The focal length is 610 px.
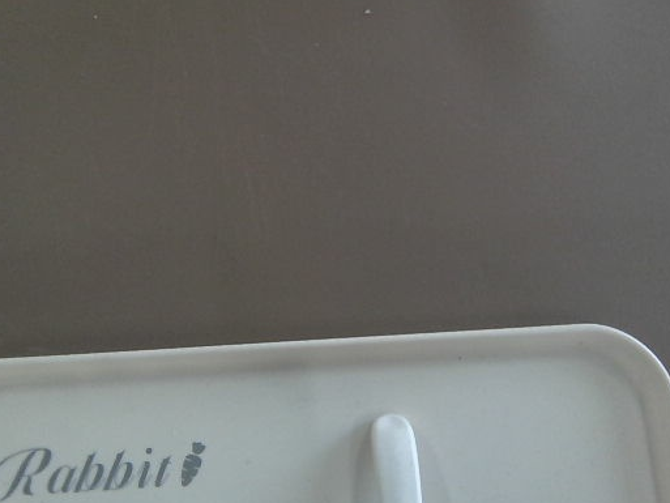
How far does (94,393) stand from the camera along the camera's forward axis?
0.247 metres

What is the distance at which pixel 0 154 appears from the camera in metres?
0.274

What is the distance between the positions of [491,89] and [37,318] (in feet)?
0.742

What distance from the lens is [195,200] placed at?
271mm

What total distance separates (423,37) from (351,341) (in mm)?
150

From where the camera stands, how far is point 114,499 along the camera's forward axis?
9.34 inches

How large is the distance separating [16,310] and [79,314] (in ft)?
0.086

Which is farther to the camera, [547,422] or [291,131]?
[291,131]

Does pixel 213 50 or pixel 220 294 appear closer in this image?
pixel 220 294

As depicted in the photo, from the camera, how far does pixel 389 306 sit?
0.854 ft

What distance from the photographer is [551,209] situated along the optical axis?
0.891 feet

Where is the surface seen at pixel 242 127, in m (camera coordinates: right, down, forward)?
(-0.042, -0.057, 0.279)

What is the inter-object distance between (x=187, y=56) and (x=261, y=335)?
136 millimetres

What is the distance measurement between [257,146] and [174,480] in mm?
146

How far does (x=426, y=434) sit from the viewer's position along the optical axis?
245mm

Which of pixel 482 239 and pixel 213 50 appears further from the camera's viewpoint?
pixel 213 50

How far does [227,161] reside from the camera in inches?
10.84

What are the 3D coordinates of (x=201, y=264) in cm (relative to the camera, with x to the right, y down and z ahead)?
(-5.8, 0.6, 26.4)

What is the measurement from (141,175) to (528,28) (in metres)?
0.195

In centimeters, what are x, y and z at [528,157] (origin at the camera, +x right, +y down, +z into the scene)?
(8.8, -4.3, 27.7)

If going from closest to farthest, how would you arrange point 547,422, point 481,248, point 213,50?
point 547,422 → point 481,248 → point 213,50

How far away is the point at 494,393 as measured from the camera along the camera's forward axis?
0.816 feet

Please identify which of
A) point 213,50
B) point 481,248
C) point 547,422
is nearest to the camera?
point 547,422
